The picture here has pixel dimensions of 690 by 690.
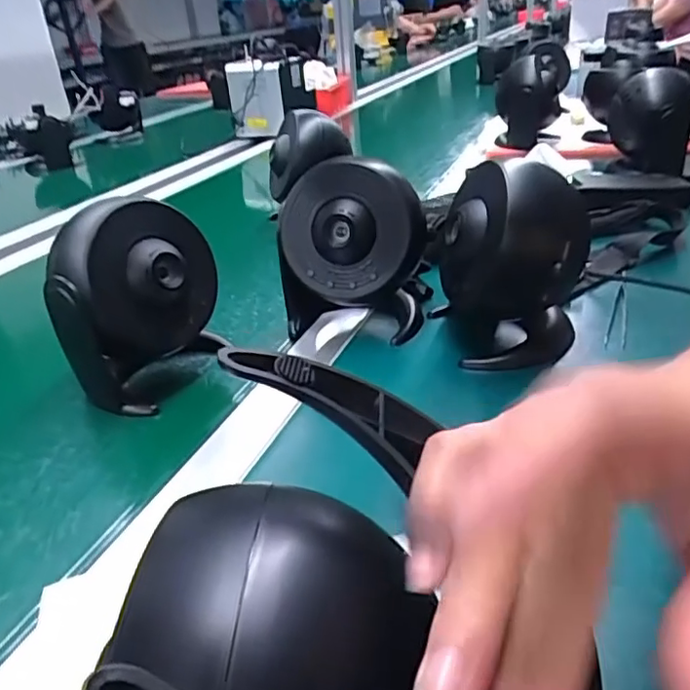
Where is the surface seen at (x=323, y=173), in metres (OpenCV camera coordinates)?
(-0.017, -0.130, 0.465)

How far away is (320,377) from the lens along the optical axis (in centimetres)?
17.1

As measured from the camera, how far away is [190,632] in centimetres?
15.9

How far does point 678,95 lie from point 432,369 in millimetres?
580

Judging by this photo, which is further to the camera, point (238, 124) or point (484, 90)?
point (484, 90)

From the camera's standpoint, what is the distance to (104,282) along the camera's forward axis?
41.0cm

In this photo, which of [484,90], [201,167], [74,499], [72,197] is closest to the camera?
[74,499]

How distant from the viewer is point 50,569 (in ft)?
1.023

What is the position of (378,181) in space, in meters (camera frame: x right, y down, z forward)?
(0.025, -0.122, 0.458)

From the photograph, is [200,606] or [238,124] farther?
[238,124]

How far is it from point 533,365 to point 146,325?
27.6 centimetres

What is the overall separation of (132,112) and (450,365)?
1.321 m

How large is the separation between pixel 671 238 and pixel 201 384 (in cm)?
47.5

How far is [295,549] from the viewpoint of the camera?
0.537 ft

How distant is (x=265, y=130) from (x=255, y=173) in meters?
0.094

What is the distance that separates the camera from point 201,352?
506 millimetres

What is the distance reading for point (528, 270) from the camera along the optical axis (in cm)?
41.0

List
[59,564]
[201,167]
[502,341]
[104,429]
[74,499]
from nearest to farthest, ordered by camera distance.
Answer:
[59,564] < [74,499] < [104,429] < [502,341] < [201,167]

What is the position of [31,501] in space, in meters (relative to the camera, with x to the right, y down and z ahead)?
(-0.184, 0.092, 0.359)

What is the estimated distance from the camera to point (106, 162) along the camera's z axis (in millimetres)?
1493

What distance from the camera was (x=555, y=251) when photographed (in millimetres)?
406

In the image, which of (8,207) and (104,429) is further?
(8,207)

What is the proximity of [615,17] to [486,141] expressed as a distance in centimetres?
178.7
